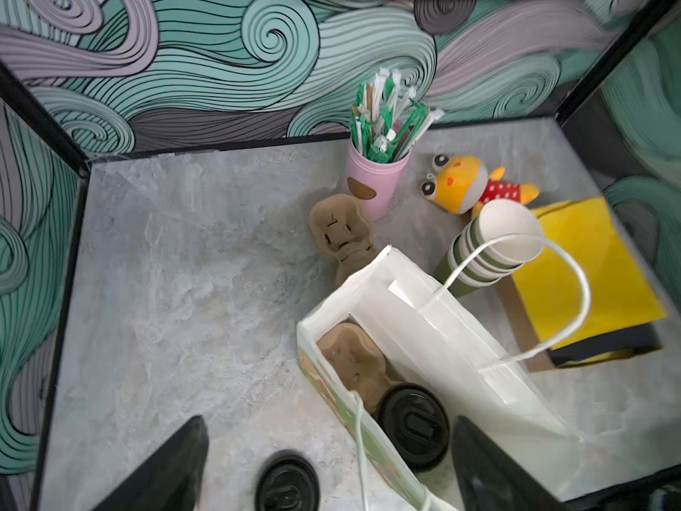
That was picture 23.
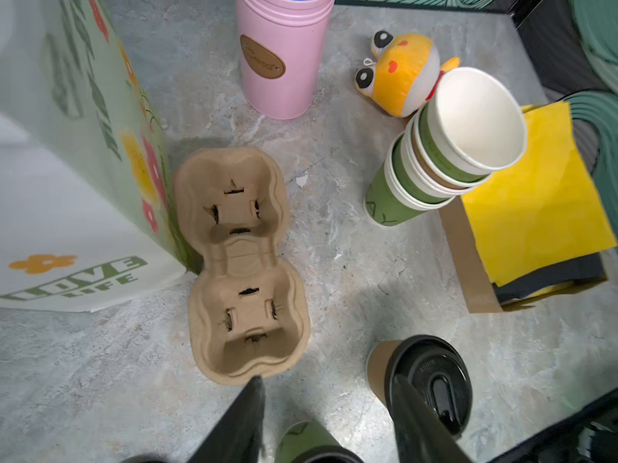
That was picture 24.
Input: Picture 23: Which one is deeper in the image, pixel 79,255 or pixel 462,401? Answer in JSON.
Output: {"result": "pixel 79,255"}
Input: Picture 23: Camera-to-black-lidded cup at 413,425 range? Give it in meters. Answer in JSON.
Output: {"result_m": 0.332}
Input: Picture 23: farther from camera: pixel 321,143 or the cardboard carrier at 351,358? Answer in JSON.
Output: {"result": "pixel 321,143"}
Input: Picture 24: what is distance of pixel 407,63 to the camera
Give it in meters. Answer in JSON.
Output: {"result_m": 0.362}
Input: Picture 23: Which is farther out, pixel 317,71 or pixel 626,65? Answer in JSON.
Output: {"result": "pixel 626,65"}
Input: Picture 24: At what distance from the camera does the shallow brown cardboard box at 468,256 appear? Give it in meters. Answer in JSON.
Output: {"result_m": 0.344}
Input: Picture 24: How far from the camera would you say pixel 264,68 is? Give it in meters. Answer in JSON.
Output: {"result_m": 0.315}
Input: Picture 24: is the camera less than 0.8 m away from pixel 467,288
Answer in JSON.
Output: {"result": true}
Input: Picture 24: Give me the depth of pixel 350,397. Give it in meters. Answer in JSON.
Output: {"result_m": 0.305}
